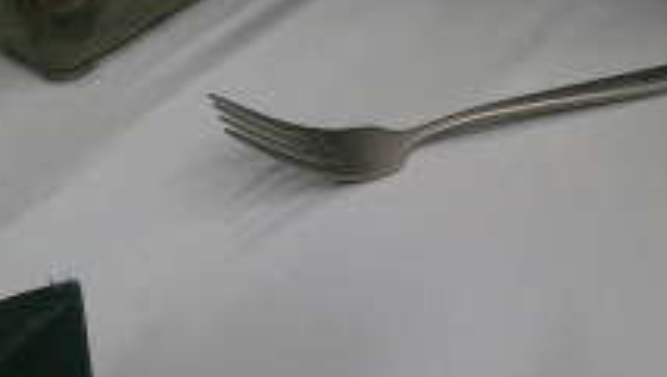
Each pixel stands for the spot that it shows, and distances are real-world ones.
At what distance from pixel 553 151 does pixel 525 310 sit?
0.067 metres

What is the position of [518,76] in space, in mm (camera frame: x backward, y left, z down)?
(-249, -68, -40)

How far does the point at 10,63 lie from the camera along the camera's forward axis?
236mm

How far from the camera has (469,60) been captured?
253 millimetres

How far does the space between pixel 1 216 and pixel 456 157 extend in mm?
134

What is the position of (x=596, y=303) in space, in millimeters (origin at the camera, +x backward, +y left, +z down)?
(-175, -70, 31)

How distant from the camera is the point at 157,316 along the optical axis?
0.166m

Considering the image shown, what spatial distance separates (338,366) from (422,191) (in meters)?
0.066

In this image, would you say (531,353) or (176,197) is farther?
(176,197)

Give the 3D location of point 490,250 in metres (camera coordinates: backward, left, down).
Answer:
(-0.186, -0.044, 0.018)

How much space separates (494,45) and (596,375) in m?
0.144

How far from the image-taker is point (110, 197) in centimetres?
19.5

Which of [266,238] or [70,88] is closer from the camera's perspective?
[266,238]

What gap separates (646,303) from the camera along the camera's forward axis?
17.6 cm

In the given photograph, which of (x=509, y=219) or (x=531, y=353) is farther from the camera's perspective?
(x=509, y=219)

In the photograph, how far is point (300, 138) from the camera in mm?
207

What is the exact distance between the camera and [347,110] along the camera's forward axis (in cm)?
22.8

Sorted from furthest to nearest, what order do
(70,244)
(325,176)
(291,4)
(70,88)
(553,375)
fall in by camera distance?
(291,4)
(70,88)
(325,176)
(70,244)
(553,375)

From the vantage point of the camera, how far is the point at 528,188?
0.206 metres

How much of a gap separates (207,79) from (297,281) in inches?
3.64

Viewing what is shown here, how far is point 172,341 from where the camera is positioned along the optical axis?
0.527 feet

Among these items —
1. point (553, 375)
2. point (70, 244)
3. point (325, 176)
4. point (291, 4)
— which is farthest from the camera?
point (291, 4)

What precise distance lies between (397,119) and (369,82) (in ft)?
0.073
